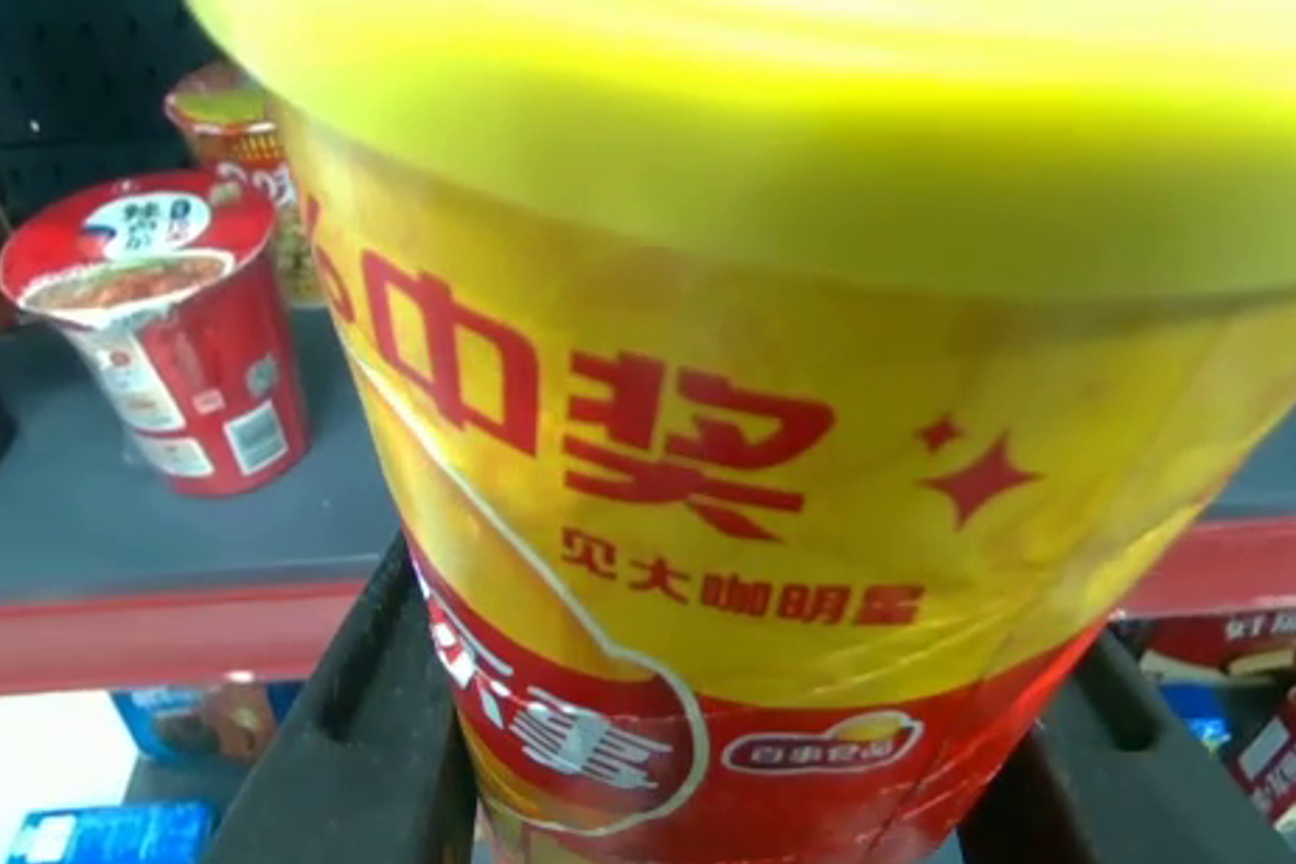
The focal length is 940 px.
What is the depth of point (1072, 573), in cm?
5.5
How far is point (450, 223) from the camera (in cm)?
4.2
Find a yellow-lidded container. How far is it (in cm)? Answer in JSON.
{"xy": [845, 293], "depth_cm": 3.9}
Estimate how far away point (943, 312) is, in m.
0.040
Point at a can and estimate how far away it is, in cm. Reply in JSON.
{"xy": [136, 265], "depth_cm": 32.6}
